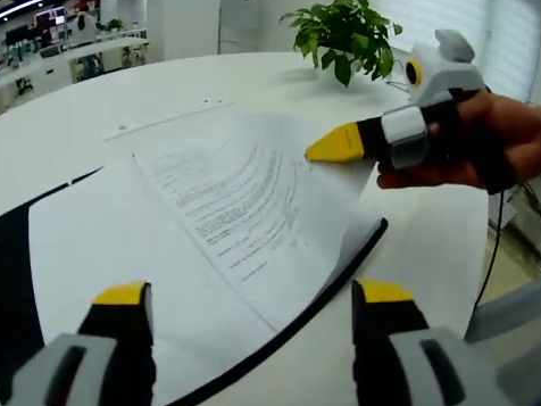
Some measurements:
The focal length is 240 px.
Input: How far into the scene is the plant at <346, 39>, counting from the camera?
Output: approx. 23.2 inches
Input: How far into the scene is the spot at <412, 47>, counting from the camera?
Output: approx. 61.3 inches
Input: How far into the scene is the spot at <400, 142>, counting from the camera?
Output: approx. 5.8 inches
